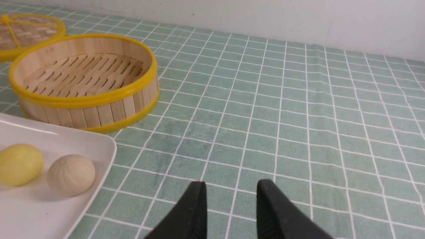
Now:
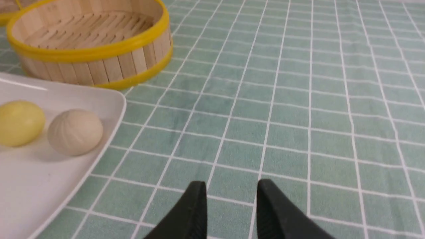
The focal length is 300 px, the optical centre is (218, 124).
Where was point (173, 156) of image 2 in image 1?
[156, 197]
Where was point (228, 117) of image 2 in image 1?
[206, 161]
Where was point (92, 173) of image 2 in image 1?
[86, 213]
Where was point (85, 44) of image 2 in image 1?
[80, 87]
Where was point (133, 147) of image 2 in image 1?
[121, 189]
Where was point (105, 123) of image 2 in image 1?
[97, 166]
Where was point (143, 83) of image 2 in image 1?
[131, 125]
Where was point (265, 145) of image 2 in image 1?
[236, 189]
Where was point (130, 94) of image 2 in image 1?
[119, 137]
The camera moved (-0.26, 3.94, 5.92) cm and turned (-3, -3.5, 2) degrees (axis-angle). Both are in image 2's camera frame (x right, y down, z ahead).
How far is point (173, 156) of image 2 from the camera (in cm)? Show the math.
In image 1: (156, 197)
Lens distortion: small
Without the rotation = (156, 197) rotated by (3, 3.5, -2) degrees = (178, 182)
Shift in y = 182 - 156 = 26 px
Pixels from centre = 182 - 124 = 58 px
Depth = (focal length * move down - pixels from centre * move ahead) / shift = (300 * 3.94 - 58 * 5.92) / 26 = (1182 - 343.36) / 26 = 838.64 / 26 = 32.3 cm
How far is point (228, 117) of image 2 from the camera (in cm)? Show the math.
In image 1: (206, 161)
Lens distortion: small
Without the rotation = (206, 161) rotated by (3, 3.5, -2) degrees = (225, 145)
Shift in y = 145 - 117 = 28 px
Pixels from centre = 145 - 124 = 21 px
Depth = (focal length * move down - pixels from centre * move ahead) / shift = (300 * 3.94 - 21 * 5.92) / 28 = (1182 - 124.32) / 28 = 1057.68 / 28 = 37.8 cm
